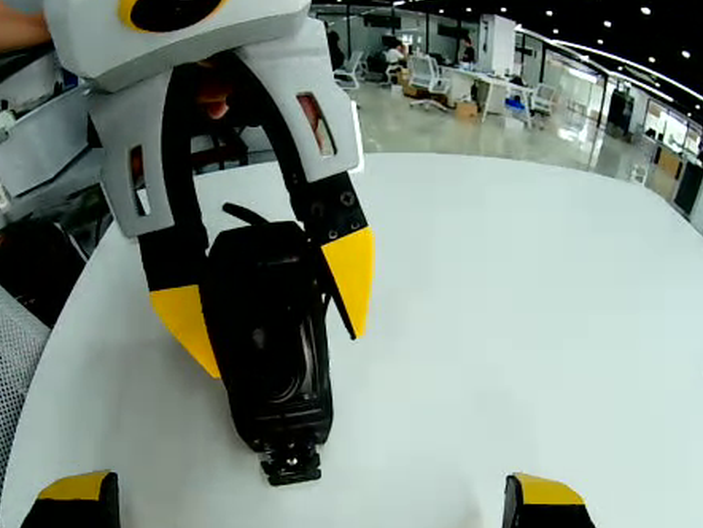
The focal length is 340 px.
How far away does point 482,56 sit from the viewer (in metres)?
4.159

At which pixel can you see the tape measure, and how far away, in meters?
[269, 326], 0.116 meters

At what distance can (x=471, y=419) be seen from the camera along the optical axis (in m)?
0.156

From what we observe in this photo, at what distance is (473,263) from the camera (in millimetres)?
275

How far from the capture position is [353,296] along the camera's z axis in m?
0.134

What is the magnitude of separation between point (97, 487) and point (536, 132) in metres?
4.867

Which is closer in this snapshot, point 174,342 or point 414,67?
point 174,342

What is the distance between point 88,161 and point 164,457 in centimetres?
123.7

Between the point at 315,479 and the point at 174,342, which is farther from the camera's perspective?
the point at 174,342

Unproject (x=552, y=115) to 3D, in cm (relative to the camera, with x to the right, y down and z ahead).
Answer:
(301.5, -229.6, 401.9)

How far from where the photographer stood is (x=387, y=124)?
10.787ft

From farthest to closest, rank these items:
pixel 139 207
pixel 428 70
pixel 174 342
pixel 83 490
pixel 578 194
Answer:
pixel 428 70 → pixel 578 194 → pixel 174 342 → pixel 139 207 → pixel 83 490

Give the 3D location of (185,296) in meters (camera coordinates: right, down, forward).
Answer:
(-0.062, 0.011, 0.115)

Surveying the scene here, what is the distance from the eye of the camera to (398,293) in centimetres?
24.2

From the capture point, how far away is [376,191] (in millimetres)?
381

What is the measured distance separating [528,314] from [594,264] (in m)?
0.145

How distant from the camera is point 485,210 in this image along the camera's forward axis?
0.357 m

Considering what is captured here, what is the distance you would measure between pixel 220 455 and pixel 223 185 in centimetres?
36.3
